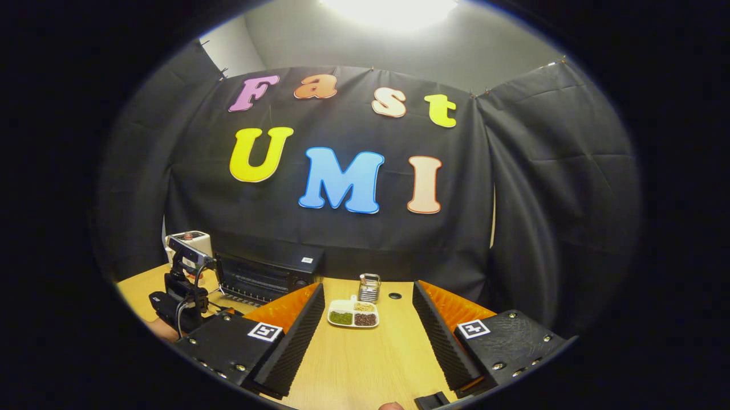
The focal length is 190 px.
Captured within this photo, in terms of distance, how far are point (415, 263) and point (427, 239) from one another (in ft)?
0.449

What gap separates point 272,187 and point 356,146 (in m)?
0.430

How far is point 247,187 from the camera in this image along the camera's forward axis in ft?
2.365

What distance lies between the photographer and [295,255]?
0.521m

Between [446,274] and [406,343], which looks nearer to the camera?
[406,343]

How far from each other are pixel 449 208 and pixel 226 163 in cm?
113.9

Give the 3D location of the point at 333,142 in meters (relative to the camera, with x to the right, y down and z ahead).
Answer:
(-0.152, -0.342, 0.765)

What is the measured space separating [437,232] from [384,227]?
0.251m

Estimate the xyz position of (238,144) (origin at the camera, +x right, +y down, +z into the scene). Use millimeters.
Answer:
(-652, -373, 703)

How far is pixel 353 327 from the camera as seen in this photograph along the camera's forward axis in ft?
1.373

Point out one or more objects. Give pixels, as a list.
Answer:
- oven (263, 277)

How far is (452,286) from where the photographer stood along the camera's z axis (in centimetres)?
77.2

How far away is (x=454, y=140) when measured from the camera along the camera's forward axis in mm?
838

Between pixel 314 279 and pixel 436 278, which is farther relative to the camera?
pixel 436 278

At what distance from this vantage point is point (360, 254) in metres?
0.769

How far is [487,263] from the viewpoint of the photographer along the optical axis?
785mm

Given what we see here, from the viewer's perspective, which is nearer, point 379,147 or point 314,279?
point 314,279

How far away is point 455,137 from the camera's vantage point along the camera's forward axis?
2.761 feet
